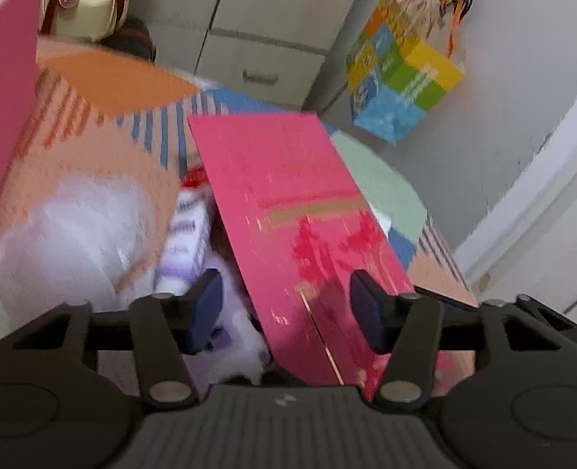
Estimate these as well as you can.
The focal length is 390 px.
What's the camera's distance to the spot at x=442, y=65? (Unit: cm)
56.1
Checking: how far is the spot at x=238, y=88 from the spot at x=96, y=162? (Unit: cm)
83.0
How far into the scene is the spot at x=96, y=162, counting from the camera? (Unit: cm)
23.3
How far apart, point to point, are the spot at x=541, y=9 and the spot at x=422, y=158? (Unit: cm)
36.0
